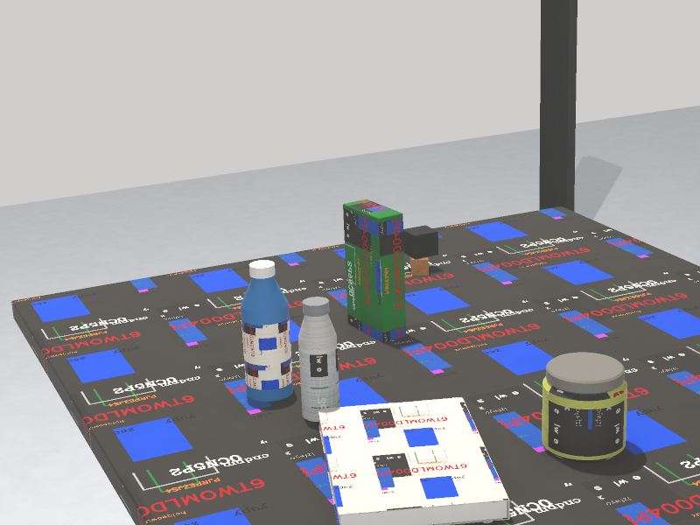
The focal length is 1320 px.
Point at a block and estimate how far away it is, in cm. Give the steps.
Position in the image: (421, 241)
Edge pixels: (420, 226), (420, 257)
Span in pixels = 257 - 226 = 31 px
True span ≈ 4.8 cm
Depth = focal length · true span / span in pixels = 1320 · 4.8 / 31 = 204.4 cm
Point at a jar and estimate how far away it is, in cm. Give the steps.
Position in the image: (584, 407)
Edge pixels: (583, 462), (585, 353)
Span in pixels = √((585 - 583)² + (462 - 353)²) = 109 px
True span ≈ 11.9 cm
Depth = focal length · true span / span in pixels = 1320 · 11.9 / 109 = 144.1 cm
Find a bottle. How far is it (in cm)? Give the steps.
Position in the image: (266, 336)
Edge pixels: (261, 260), (270, 400)
Span in pixels = √((270 - 261)² + (400 - 260)²) = 140 px
True span ≈ 17.0 cm
Depth = focal length · true span / span in pixels = 1320 · 17.0 / 140 = 160.3 cm
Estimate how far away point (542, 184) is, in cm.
496.2
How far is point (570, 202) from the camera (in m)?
4.832
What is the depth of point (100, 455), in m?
1.482
